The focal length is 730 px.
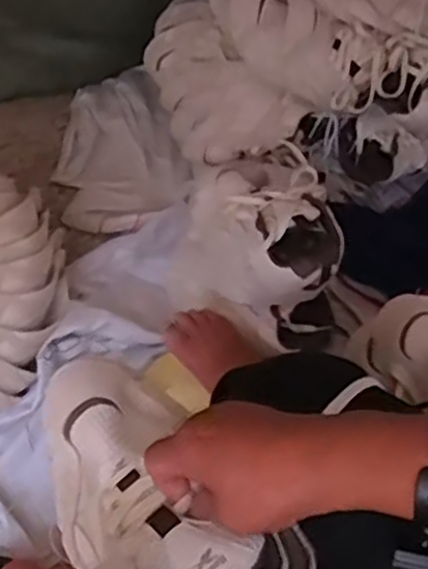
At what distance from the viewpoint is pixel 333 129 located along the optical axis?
1.028m

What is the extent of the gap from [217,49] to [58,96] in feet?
1.354

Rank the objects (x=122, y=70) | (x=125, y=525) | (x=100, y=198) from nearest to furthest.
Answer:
(x=125, y=525) < (x=100, y=198) < (x=122, y=70)

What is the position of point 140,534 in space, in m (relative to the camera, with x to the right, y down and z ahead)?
(-0.043, 0.147, 0.424)

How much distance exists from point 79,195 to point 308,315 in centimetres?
47.0

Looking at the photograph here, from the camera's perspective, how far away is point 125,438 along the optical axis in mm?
470

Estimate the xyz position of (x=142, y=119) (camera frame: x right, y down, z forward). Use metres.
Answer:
(-0.120, -0.276, 1.233)

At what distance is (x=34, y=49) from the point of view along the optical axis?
122.0cm

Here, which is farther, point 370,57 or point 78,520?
point 370,57

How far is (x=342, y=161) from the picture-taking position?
3.458 feet

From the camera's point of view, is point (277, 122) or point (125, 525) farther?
point (277, 122)

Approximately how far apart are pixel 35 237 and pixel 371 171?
1.550ft

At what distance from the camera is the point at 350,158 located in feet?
3.443

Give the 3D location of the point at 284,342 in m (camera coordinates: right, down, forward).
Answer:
(0.088, 0.074, 0.918)

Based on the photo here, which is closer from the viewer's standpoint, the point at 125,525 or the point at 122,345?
the point at 125,525

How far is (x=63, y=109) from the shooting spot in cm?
132.3

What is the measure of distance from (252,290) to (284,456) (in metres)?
0.518

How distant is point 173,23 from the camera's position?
1129 millimetres

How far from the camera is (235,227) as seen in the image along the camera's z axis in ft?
2.793

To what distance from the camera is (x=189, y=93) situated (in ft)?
3.547

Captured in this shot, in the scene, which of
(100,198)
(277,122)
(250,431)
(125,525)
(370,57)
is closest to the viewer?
(250,431)

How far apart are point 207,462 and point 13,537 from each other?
1.904 feet

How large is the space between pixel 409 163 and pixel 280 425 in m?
0.715
